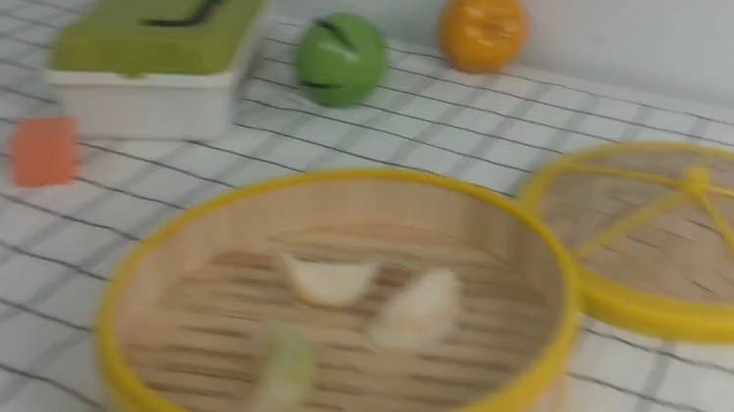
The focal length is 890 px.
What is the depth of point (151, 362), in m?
0.415
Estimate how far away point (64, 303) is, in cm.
49.3
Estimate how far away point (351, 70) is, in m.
0.689
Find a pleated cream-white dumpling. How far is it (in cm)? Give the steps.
Position in the image: (412, 324)
Edges: (388, 346), (457, 278)
Size in the image = sqrt((457 - 388)^2 + (346 - 278)^2) = 97 px
Real size: about 4.9 cm
Depth = focal length * real size / size in the image = 890 * 4.9 / 97 = 45.0 cm
